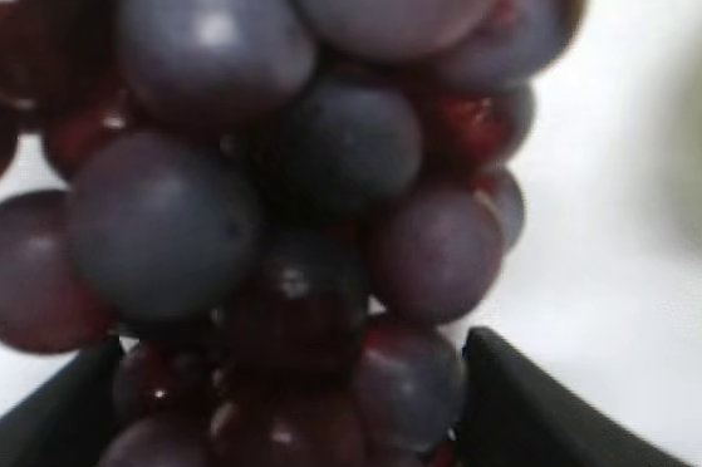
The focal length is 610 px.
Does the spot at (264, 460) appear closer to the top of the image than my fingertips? No.
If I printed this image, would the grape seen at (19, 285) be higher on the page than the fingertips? Yes.
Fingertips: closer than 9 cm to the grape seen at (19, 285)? Yes.
